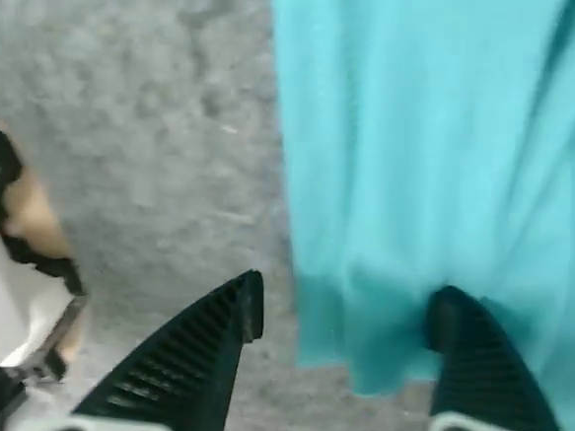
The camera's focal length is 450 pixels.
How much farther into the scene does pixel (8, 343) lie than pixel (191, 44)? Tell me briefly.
About 4.8 cm further away.
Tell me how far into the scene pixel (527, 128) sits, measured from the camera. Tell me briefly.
10.1 cm or so.
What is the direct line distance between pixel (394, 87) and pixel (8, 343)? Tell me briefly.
It comes to 15.7 cm.
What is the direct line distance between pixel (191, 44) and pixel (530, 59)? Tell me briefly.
It's about 7.8 cm.
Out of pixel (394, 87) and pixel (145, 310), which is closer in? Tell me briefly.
Closer: pixel (394, 87)
